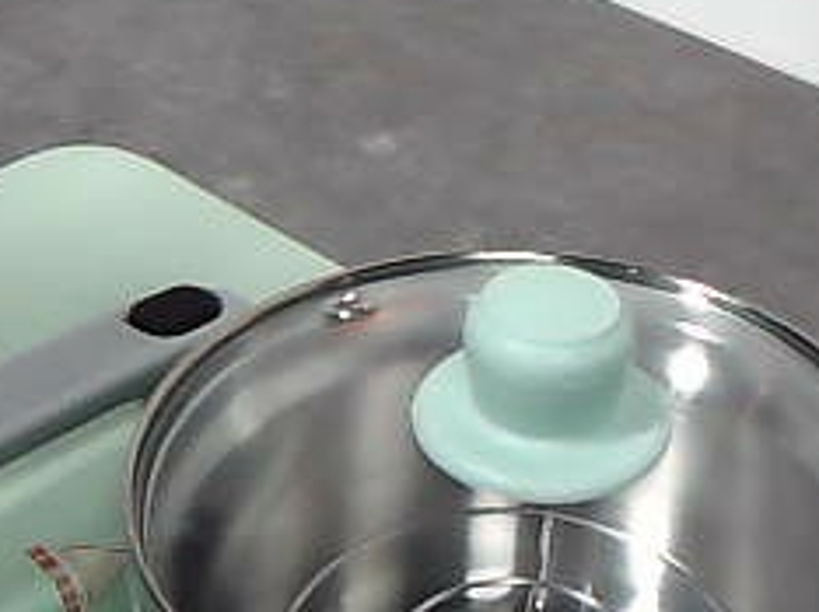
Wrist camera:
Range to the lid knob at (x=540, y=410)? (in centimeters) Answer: about 28.2 centimeters
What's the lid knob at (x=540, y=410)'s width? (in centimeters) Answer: about 4.3 centimeters
